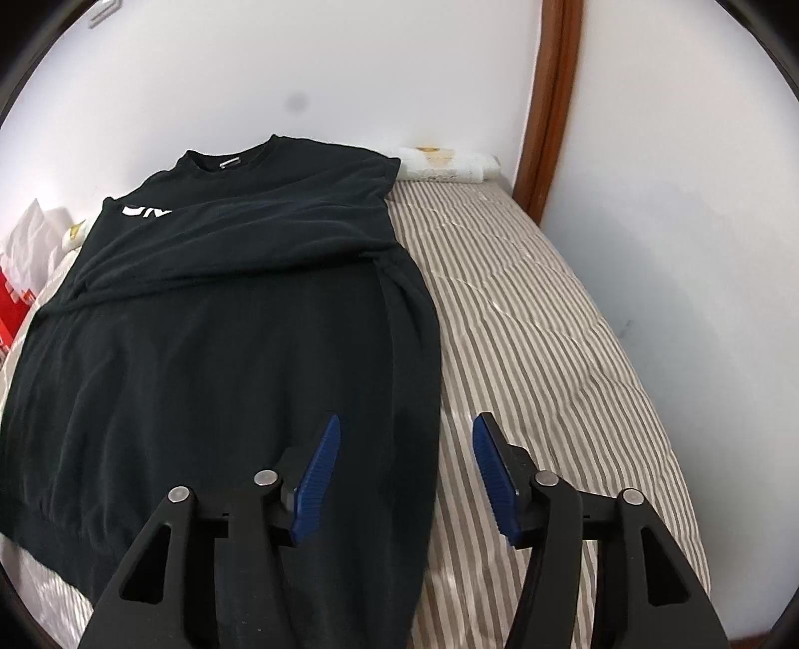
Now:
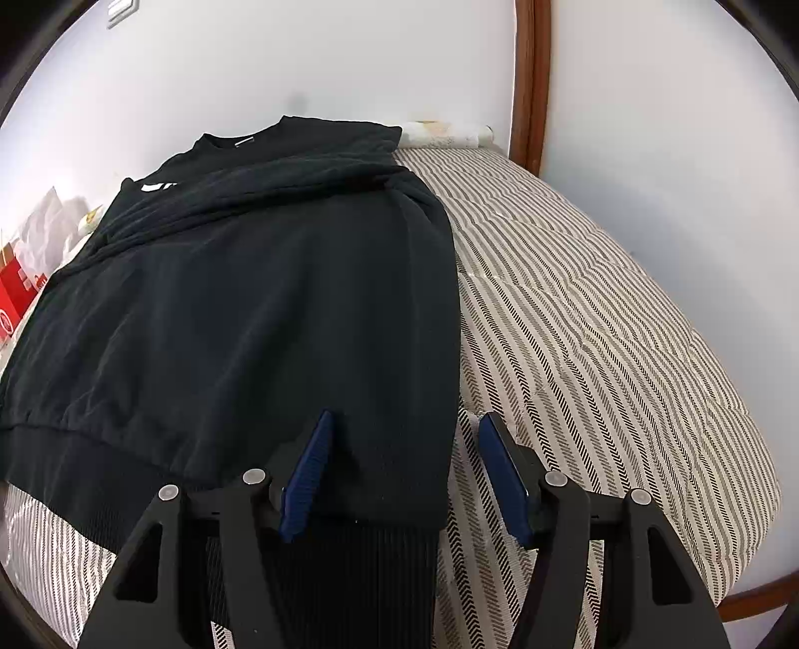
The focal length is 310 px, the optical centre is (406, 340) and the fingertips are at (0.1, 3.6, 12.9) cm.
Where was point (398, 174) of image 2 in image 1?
[389, 253]
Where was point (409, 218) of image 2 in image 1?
[394, 318]
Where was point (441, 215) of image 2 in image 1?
[429, 316]
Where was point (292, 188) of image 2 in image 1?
[270, 264]
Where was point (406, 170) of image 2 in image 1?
[398, 239]
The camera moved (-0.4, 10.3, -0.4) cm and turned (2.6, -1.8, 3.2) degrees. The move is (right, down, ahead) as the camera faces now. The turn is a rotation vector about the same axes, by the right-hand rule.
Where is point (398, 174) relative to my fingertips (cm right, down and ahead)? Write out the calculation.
Same point in image 1: (389, 253)
Lens distortion: too large to triangulate
Estimated depth ≈ 27.9 cm
Right of the camera ≈ -0.8 cm
Down from the camera ≈ -16.6 cm
Offset = (right, down, depth) - fingertips = (-0.8, -16.6, 27.9) - (0.1, 3.6, 12.9) = (-0.9, -20.2, 15.0) cm
Between the fingers? no
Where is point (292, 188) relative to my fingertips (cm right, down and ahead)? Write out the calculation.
Same point in image 1: (270, 264)
Lens distortion: too large to triangulate
Estimated depth ≈ 27.6 cm
Right of the camera ≈ -11.7 cm
Down from the camera ≈ -15.6 cm
Offset = (right, down, depth) - fingertips = (-11.7, -15.6, 27.6) - (0.1, 3.6, 12.9) = (-11.8, -19.2, 14.7) cm
Between the fingers? no
